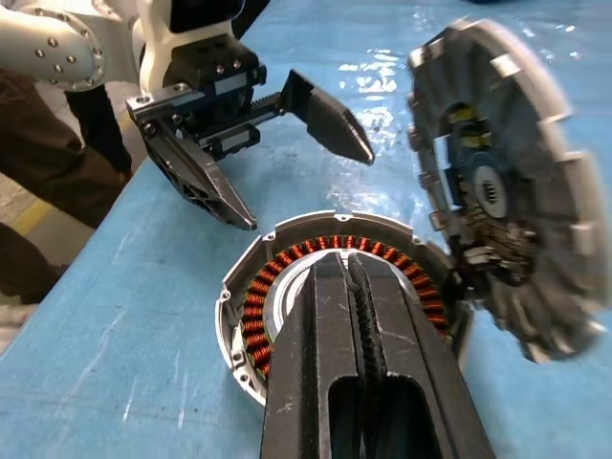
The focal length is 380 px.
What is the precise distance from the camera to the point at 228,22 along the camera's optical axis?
202 mm

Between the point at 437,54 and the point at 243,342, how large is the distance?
11.4cm

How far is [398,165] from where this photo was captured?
25.1cm

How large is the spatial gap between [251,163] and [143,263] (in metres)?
0.098

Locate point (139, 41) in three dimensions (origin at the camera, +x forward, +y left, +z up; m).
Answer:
(0.227, 0.099, 0.116)

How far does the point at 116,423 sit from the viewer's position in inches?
5.71

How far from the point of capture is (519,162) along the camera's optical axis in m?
0.088

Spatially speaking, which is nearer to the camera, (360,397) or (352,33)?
(360,397)

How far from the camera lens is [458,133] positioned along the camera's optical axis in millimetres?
114

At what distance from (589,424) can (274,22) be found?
1.549 ft

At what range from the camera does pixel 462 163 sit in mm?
119

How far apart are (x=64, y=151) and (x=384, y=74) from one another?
0.804 m

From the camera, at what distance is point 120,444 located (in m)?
0.140

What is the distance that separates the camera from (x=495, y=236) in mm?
112

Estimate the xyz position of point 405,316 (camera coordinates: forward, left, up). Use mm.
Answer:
(71, -20, -16)

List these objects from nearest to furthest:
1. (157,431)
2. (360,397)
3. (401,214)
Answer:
(360,397) → (157,431) → (401,214)

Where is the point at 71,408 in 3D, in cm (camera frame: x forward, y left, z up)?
(15.0, 9.2, -7.1)

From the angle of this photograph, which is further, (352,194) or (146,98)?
(352,194)

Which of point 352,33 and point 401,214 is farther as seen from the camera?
point 352,33

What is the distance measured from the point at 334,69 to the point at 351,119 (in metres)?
0.179

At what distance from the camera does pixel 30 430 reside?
0.145 metres

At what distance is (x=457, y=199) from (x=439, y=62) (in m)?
0.047

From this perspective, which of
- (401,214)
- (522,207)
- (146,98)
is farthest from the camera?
(401,214)
